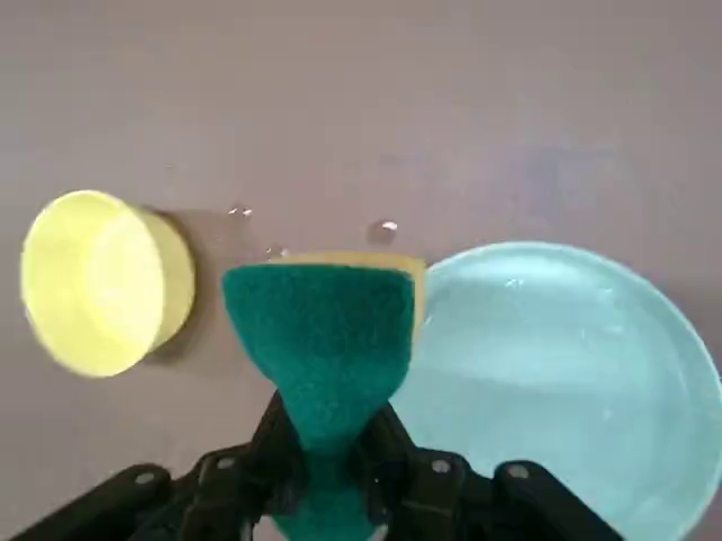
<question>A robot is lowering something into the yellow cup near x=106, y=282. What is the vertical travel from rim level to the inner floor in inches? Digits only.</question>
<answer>1.6</answer>
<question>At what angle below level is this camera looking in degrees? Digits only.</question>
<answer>72</answer>
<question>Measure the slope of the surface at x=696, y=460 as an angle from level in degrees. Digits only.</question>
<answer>22</answer>
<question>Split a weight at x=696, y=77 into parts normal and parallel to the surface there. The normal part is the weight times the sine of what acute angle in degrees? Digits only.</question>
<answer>90</answer>
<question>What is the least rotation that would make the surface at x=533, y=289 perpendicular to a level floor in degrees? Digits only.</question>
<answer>86</answer>
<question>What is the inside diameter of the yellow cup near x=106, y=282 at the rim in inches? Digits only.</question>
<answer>4.3</answer>
